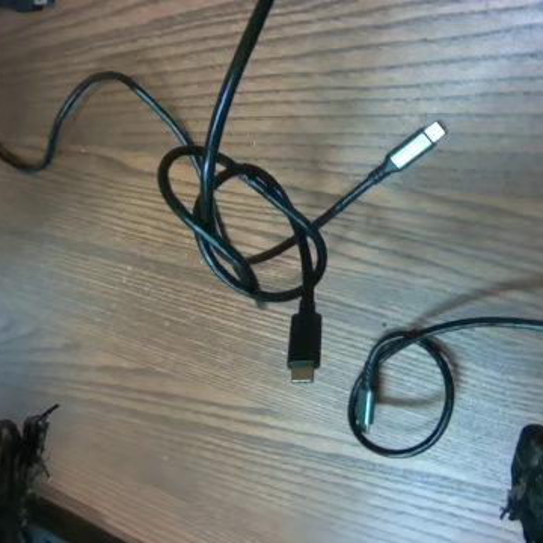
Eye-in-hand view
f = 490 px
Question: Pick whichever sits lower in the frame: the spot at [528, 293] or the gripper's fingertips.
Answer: The gripper's fingertips are lower in the frame.

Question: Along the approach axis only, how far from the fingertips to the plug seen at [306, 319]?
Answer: 92 millimeters or so.

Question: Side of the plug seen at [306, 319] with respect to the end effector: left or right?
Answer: Right!

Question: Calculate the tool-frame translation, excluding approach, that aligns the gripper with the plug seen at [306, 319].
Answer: It's 11 millimeters to the right and 24 millimeters down.

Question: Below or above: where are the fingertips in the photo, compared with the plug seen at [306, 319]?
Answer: In the photo, the fingertips are below the plug seen at [306, 319].

